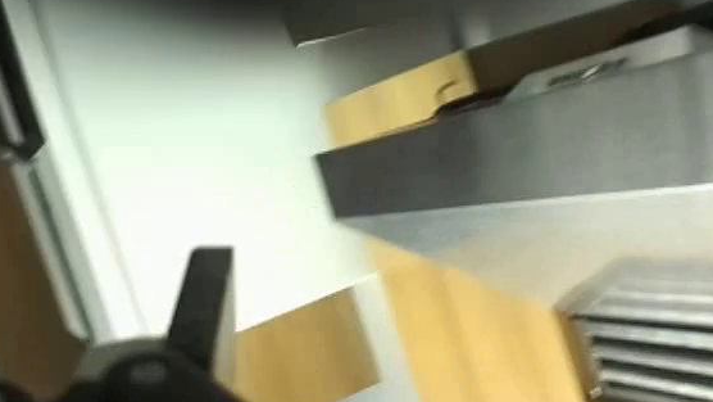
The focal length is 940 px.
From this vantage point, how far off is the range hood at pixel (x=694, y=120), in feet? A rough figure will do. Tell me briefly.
2 feet.
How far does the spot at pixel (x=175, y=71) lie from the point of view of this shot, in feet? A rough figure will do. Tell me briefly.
It's about 5 feet away.
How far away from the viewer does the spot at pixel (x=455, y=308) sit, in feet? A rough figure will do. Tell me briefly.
The camera is 4 feet from the spot at pixel (x=455, y=308).
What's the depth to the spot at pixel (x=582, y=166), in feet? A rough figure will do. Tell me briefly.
It's 2 feet away.
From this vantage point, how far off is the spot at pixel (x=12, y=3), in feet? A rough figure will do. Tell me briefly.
Somewhere near 4 feet.
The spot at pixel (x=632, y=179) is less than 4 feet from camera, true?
Yes
